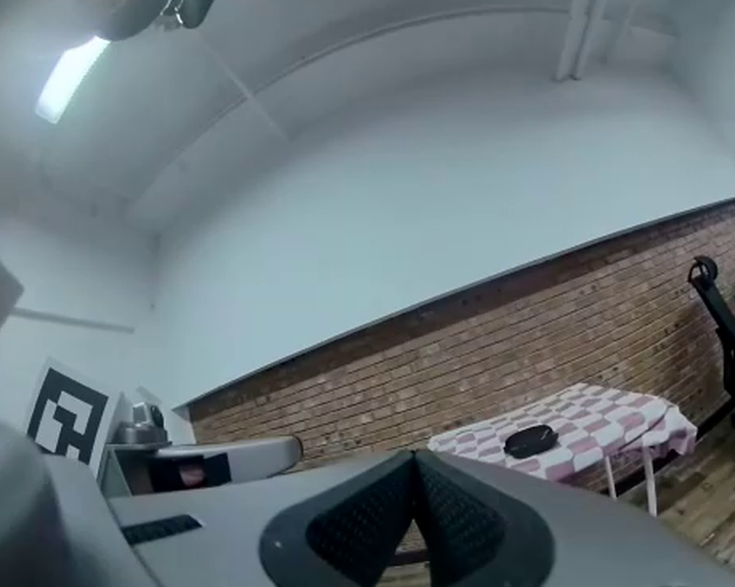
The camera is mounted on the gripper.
Say the depth of the spot at (337, 449). Use m. Number only.
=> 1.23
Which of these two is further from the camera: the spot at (233, 372), the spot at (393, 361)?
=> spot at (233, 372)
Do you think the spot at (374, 202) or the spot at (418, 273) is closer to the camera?
=> spot at (418, 273)
How far back from the lens is the spot at (554, 138) (m)? Number only.
=> 1.14
What's the 3D distance the spot at (233, 372) to the spot at (374, 202) (m)? Number only.
=> 1.35
how far away is the spot at (393, 361) from the spot at (418, 273)
Use m. Number only.
=> 0.48
